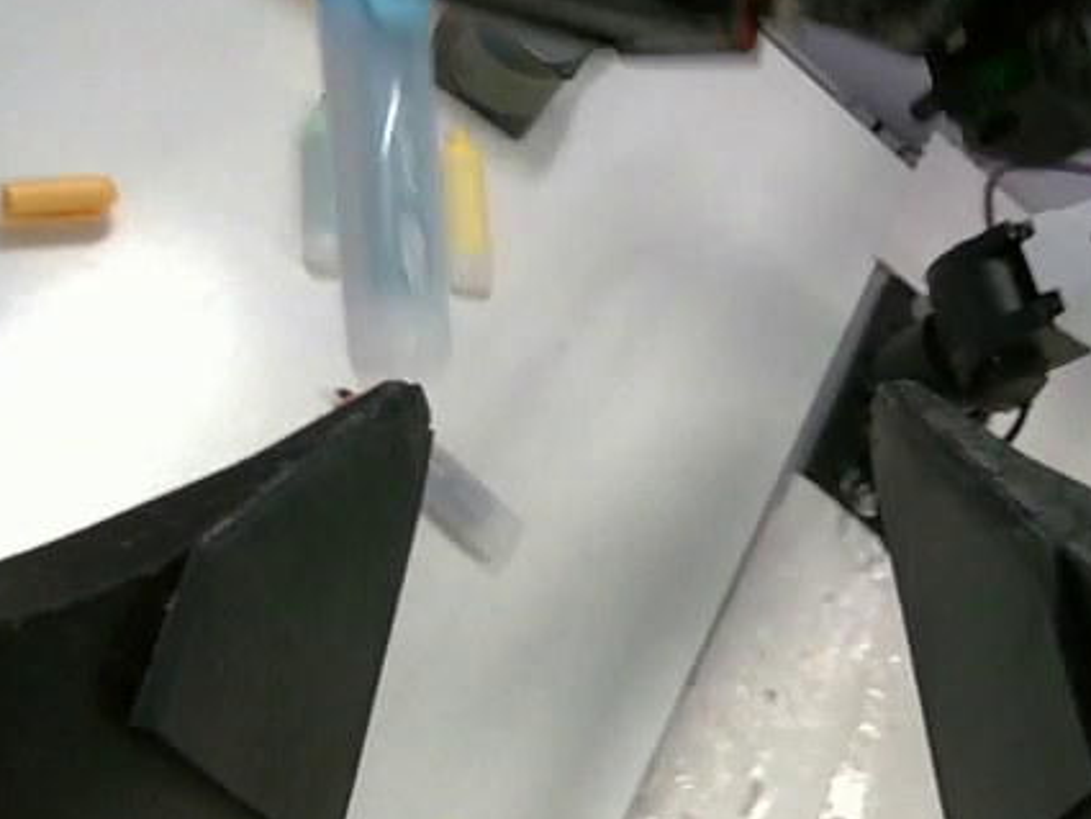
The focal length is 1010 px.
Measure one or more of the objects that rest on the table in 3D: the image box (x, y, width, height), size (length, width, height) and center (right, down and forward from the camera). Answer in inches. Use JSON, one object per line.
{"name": "orange cylinder", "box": [0, 175, 118, 46], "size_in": [1.5, 0.6, 0.8], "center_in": [-7.9, -3.3, 17.1]}

